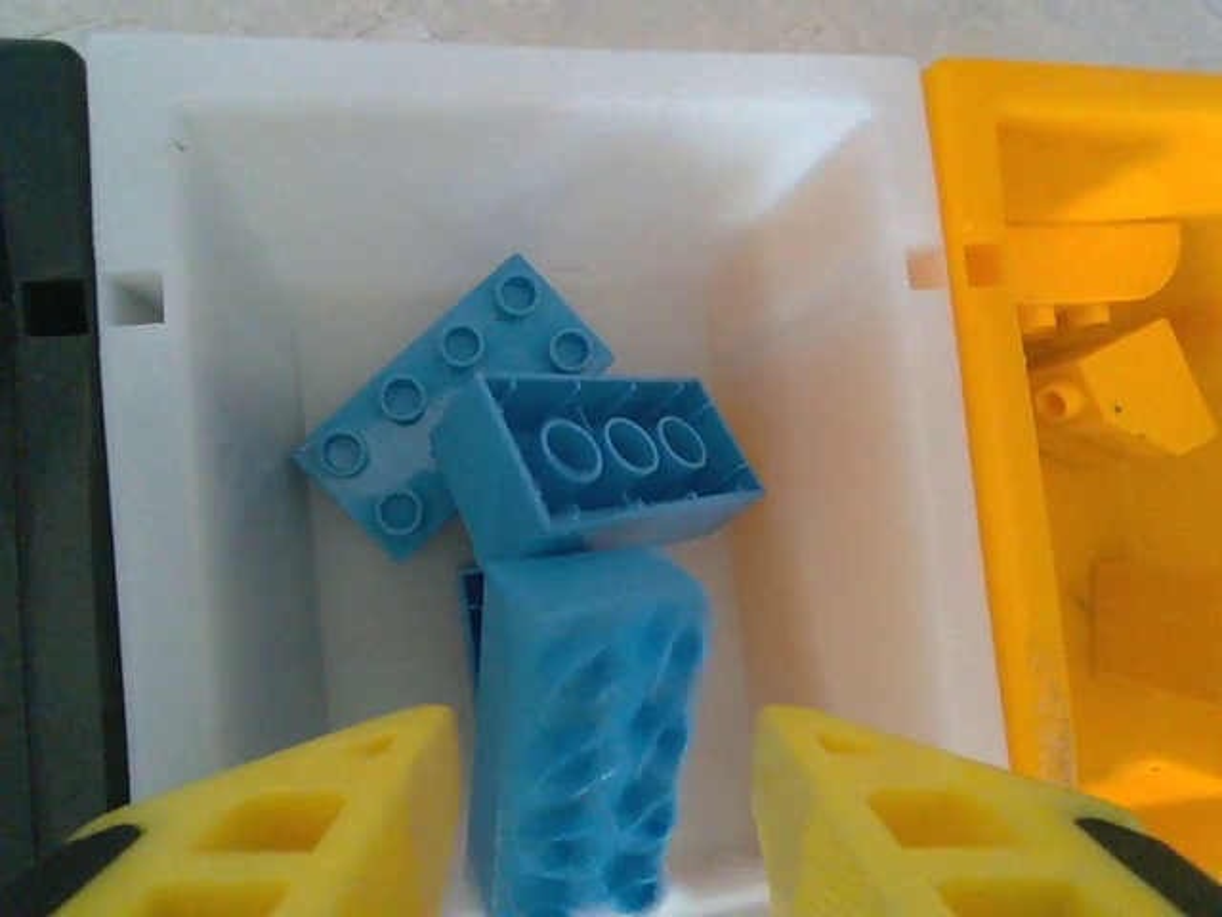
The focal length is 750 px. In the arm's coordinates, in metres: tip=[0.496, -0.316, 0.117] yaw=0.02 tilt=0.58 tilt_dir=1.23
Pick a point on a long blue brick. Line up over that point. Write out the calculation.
Long blue brick: at (573, 650)
Going straight down, the gripper lands at: (588, 722)
Error right in the picture ~ -0.003 m
Error up in the picture ~ 0.010 m
Picture right, in the arm's axes = (cos(yaw), sin(yaw)) = (cos(0.02), sin(0.02)) = (1.000, 0.020)
Picture up, in the arm's axes = (-sin(yaw), cos(yaw)) = (-0.020, 1.000)
Move = error right * picture right + error up * picture up = -0.003 * (1.000, 0.020) + 0.010 * (-0.020, 1.000) = (-0.003, 0.010) m
Goal = tip + move = (0.496, -0.316) + (-0.003, 0.010) = (0.493, -0.306) m
Length of the move = sqrt((-0.003)**2 + 0.010**2) = 0.010 m
Lined up before the move (within 0.02 m)? 0.010 < 0.02, so yes
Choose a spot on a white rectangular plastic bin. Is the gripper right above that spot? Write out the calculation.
White rectangular plastic bin: at (230, 191)
Going straight down, the gripper lands at: (588, 722)
Error right in the picture ~ -0.051 m
Error up in the picture ~ 0.079 m
Picture right, in the arm's axes = (cos(yaw), sin(yaw)) = (cos(0.02), sin(0.02)) = (1.000, 0.020)
Picture up, in the arm's axes = (-sin(yaw), cos(yaw)) = (-0.020, 1.000)
Move = error right * picture right + error up * picture up = -0.051 * (1.000, 0.020) + 0.079 * (-0.020, 1.000) = (-0.053, 0.078) m
Goal = tip + move = (0.496, -0.316) + (-0.053, 0.078) = (0.443, -0.238) m
Length of the move = sqrt((-0.053)**2 + 0.078**2) = 0.094 m
Lined up (within 0.02 m)? 0.094 >= 0.02, so no
